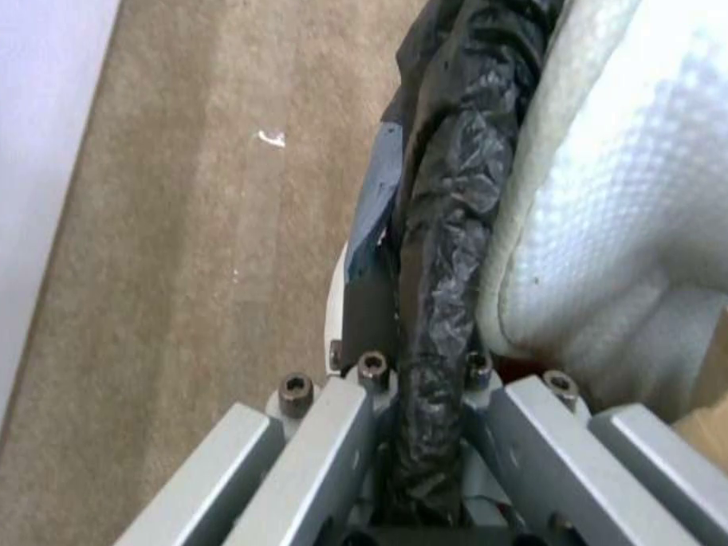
Input: Tell me the distance between the spot at (130, 439) and the spot at (85, 339). In centimetres, please. Just the number.
Output: 9.9
Input: Less than 30 cm from the camera: is that where the spot at (139, 200) is?
Output: No.
Input: Say the depth of the spot at (188, 229). In centimetres, please. Just the number.
Output: 47.9
